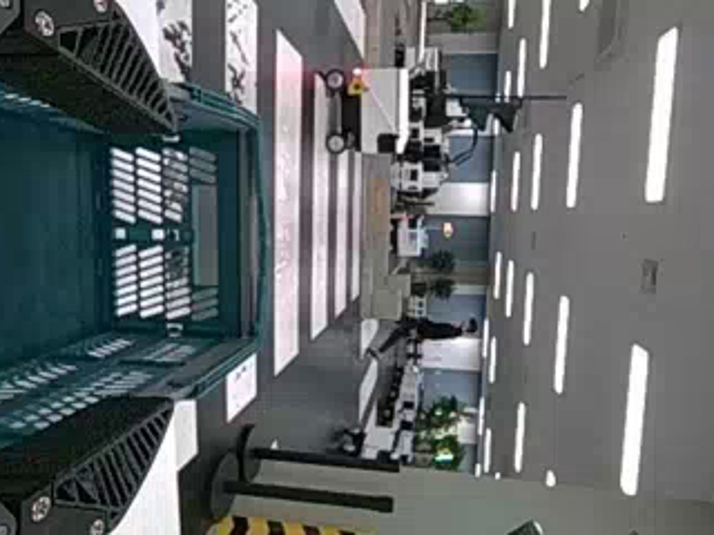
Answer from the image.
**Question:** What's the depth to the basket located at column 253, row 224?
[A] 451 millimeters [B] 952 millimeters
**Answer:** A

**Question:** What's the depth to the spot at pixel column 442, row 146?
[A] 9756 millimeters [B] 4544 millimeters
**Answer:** A

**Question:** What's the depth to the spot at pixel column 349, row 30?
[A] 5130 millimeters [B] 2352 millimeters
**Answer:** A

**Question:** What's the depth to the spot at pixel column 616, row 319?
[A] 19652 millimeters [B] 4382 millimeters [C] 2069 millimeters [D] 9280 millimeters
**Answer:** B

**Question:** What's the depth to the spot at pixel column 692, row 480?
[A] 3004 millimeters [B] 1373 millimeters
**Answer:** A

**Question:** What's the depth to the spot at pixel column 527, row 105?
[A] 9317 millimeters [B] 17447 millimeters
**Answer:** A

